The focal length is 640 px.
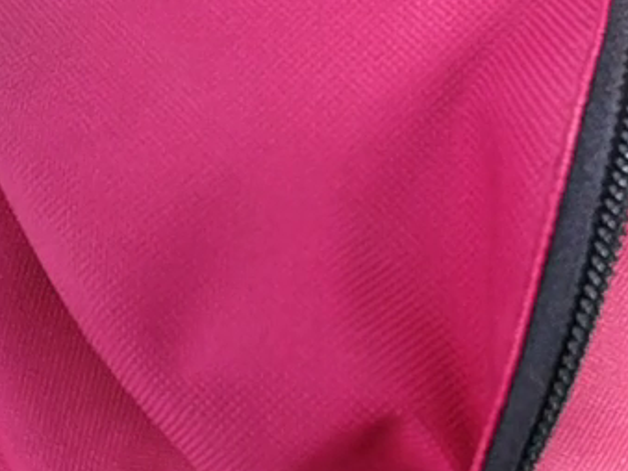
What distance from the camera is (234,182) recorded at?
107 mm

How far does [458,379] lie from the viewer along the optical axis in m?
0.100

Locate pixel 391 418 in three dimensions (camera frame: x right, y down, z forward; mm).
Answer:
(13, 31, 104)

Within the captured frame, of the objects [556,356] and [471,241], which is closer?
[556,356]

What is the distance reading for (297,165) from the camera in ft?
0.345

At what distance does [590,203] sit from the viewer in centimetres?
7.2

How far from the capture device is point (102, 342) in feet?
0.353

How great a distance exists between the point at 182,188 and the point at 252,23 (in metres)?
0.030

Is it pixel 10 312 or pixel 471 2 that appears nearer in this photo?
pixel 471 2

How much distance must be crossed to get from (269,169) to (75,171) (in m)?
0.035

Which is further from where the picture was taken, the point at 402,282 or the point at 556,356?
the point at 402,282

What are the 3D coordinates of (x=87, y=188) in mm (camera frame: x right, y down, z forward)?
(-40, -9, 108)

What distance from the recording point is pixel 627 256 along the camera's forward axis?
0.102m

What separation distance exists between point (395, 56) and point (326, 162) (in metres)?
0.020

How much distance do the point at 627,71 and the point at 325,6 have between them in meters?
0.050

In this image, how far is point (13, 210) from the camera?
0.363ft

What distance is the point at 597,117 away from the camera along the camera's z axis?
0.237 feet

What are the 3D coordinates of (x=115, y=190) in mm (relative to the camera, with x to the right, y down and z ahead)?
(-35, -8, 107)

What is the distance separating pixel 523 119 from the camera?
82 millimetres

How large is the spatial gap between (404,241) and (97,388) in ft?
0.212
